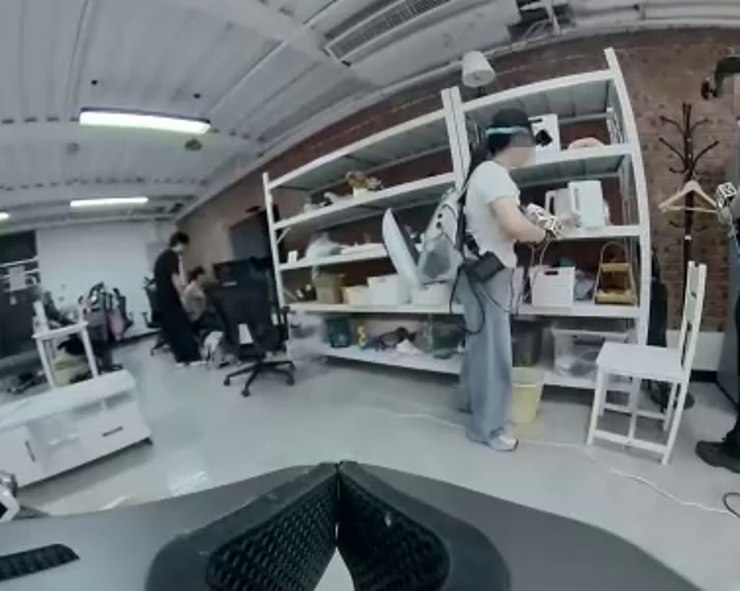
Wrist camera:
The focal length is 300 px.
I need to know if the spot at pixel (x=430, y=101) is closer than 1 m to the camera. (Y/N)
N
Is the spot at pixel (x=330, y=376) less than 1.2 m from the camera? (Y/N)
N
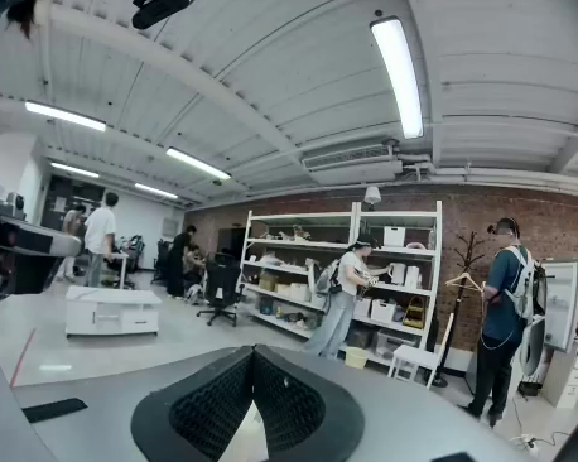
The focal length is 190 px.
I need to know if the spot at pixel (x=328, y=95) is closer than 0.87 m to the camera. (Y/N)
N
Is the spot at pixel (x=270, y=279) less than 1 m from the camera? (Y/N)
N
